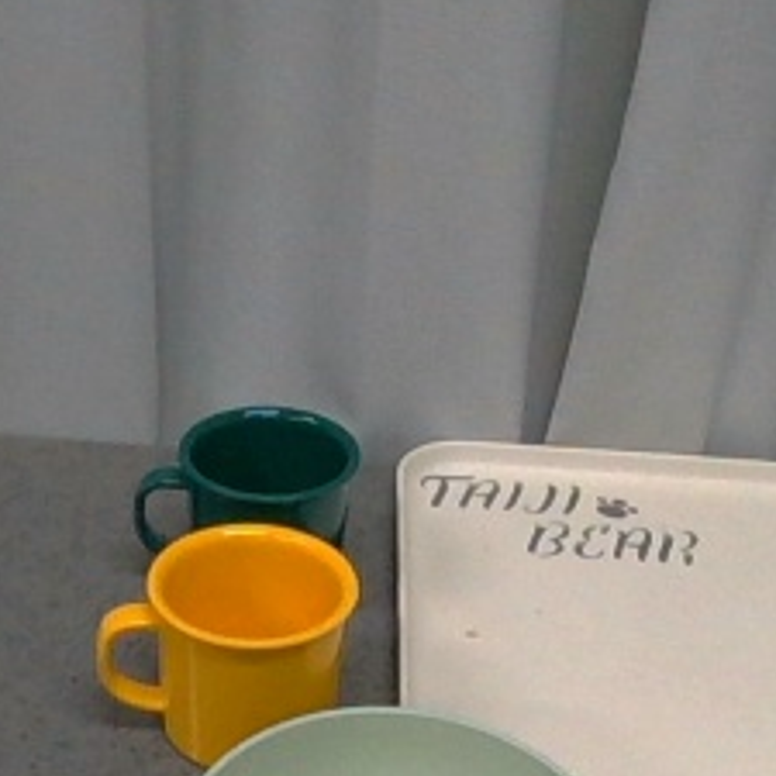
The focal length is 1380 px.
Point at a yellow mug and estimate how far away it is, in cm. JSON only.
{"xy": [250, 605], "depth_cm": 54.0}
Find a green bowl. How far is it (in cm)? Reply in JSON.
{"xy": [401, 767], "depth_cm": 46.6}
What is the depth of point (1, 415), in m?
0.742
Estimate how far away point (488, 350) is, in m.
0.690
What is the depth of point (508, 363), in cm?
69.5
